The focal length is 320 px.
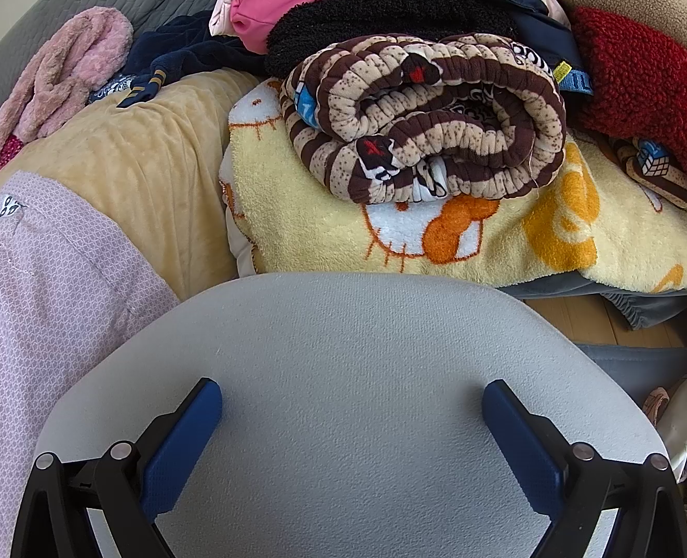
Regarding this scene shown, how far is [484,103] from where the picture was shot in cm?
16.1

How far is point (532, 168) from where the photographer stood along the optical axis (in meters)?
0.163

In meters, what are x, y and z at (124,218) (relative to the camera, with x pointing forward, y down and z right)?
(0.199, -0.049, -0.168)

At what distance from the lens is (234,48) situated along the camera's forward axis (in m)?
0.313

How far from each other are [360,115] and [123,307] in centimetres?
19.4

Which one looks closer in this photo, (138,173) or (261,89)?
(138,173)

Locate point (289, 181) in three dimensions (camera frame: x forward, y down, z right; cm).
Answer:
(21.4, -6.8, -3.8)

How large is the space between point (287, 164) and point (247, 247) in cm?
6.8

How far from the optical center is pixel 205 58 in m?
0.308

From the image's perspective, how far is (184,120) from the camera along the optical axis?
25.4cm

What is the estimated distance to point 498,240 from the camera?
192 millimetres

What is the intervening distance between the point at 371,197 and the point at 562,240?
0.395 ft

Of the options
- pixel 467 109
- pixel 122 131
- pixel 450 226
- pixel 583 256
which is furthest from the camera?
pixel 122 131

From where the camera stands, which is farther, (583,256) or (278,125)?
(278,125)

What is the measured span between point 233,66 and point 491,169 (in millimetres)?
348

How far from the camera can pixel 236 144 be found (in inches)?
9.25

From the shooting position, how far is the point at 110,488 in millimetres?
44

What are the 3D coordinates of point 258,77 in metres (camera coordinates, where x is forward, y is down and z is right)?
(0.343, -0.263, -0.111)

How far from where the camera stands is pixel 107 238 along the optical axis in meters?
0.180

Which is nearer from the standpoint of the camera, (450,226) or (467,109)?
(467,109)

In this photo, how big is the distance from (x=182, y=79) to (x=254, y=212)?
0.886 feet

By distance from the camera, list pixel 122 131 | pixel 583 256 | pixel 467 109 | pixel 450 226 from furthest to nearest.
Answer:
pixel 122 131 → pixel 450 226 → pixel 467 109 → pixel 583 256

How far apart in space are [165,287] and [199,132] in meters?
0.157
